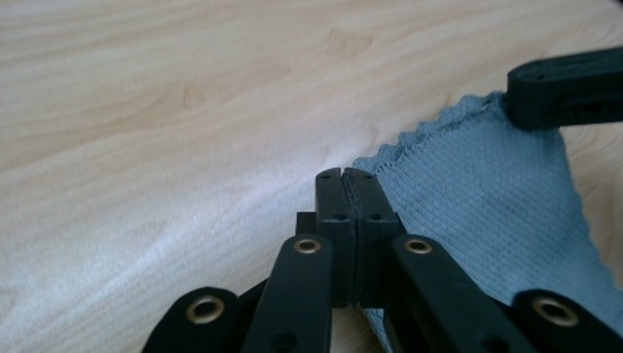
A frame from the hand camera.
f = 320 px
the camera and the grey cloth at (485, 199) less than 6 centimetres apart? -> No
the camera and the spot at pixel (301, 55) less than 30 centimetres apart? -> Yes
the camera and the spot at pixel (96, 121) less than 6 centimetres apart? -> No
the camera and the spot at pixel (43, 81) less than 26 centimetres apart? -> Yes
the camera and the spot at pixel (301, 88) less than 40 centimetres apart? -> Yes
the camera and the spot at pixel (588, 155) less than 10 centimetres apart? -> No
